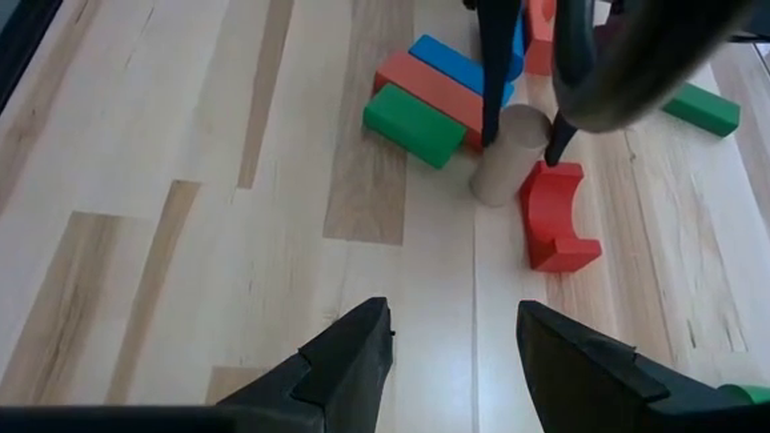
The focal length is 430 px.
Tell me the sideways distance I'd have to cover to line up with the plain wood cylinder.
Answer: 0.040 m right
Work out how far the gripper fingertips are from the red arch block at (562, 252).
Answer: ~0.145 m
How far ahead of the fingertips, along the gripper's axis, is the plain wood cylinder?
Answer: ~0.142 m
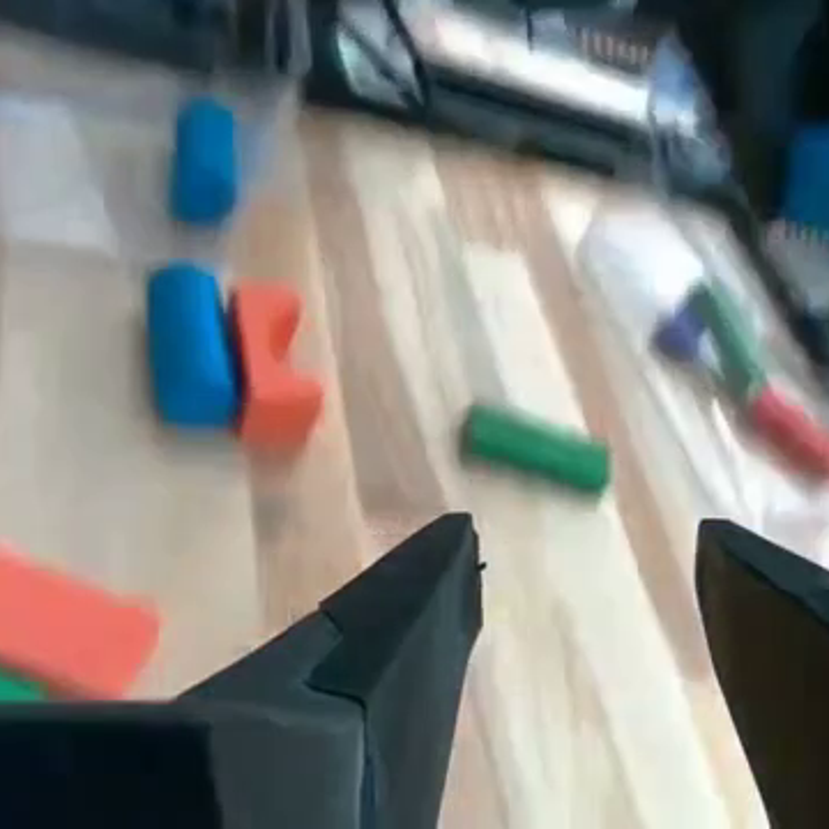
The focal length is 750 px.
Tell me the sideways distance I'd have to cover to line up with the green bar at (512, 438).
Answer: 0.015 m left
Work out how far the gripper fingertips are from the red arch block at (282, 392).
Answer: ~0.211 m
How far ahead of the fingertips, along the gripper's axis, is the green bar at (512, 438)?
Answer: ~0.229 m
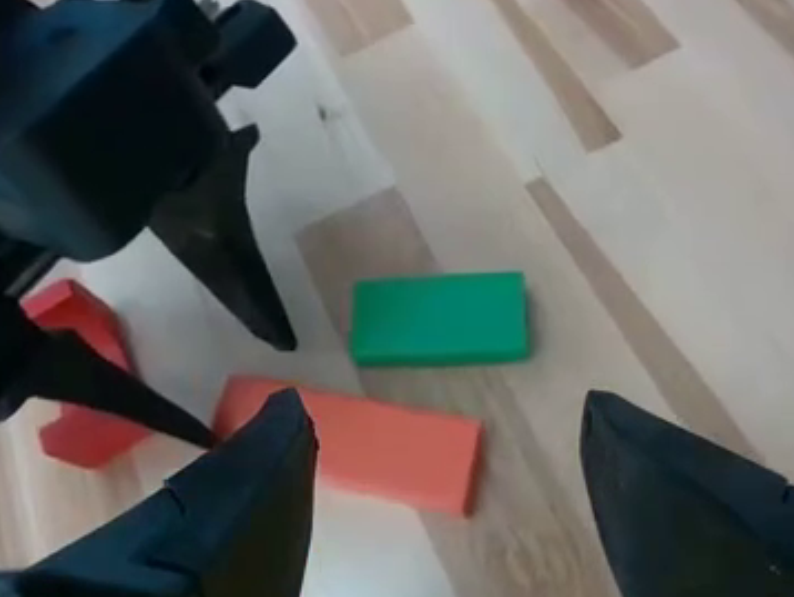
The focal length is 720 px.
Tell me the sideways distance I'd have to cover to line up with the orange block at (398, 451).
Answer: 0.005 m left
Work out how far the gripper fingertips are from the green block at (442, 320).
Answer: ~0.139 m
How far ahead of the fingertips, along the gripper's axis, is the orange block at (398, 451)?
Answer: ~0.104 m
